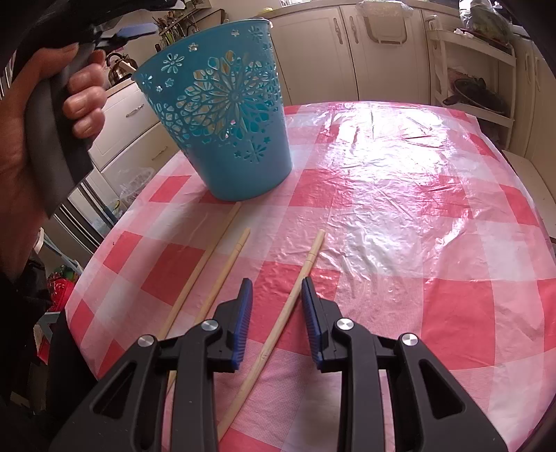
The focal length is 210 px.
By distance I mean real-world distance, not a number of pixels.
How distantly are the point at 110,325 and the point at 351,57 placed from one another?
1.17 metres

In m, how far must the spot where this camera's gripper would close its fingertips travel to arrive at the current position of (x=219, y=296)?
0.05

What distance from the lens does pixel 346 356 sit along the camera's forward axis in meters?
0.07

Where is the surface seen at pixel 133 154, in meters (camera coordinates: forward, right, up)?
(0.979, -0.841, 0.456)

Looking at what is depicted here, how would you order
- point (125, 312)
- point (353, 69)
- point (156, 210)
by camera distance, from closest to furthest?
point (125, 312), point (156, 210), point (353, 69)

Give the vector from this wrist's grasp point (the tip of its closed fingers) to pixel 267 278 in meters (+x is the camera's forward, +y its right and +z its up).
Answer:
(0.016, -0.008, 0.005)

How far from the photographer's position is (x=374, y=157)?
20.3cm

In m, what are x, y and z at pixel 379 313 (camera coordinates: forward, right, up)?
(0.106, 0.058, -0.046)

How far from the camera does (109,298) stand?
168mm

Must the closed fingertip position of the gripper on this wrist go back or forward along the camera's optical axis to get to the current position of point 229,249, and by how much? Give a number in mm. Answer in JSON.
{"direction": "forward", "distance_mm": 44}

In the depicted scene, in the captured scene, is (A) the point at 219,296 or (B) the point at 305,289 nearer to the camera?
(B) the point at 305,289

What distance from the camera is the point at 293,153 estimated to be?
246mm

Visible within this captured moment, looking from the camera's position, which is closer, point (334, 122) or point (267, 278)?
point (267, 278)

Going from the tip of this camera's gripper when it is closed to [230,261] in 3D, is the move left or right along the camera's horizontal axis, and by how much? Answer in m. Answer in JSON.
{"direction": "left", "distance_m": 0.038}

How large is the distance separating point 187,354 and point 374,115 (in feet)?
1.16

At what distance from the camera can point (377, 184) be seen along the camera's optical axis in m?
0.18

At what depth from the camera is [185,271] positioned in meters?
0.17

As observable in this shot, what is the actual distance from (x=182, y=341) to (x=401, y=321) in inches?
4.35

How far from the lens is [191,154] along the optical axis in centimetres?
17.3

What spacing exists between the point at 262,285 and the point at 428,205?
0.15 meters

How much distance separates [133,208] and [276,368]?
302mm

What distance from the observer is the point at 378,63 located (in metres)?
0.66

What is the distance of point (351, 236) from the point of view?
0.15 m

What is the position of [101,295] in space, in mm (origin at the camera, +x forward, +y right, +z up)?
(174, -202, -72)

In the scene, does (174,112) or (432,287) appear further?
(174,112)

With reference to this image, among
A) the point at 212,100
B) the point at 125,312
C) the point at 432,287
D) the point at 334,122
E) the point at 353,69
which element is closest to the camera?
the point at 432,287

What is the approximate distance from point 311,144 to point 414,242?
0.18 metres
